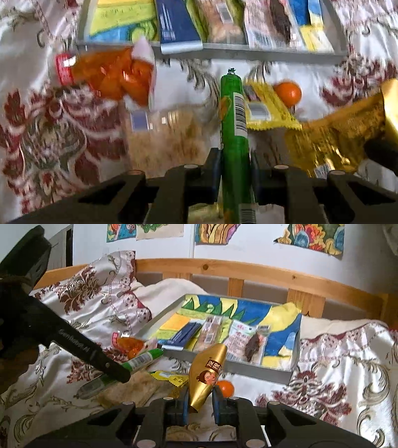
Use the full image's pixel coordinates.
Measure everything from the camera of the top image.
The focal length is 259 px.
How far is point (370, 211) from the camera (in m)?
0.062
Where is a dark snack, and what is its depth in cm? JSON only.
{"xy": [269, 15], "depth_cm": 35.0}
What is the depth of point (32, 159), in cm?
16.3
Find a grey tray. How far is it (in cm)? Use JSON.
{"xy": [255, 56], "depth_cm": 30.6}
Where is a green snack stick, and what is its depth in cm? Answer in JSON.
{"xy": [234, 130], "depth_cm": 15.9}
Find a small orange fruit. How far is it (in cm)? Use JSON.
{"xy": [288, 92], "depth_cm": 28.6}
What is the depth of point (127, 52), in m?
0.230
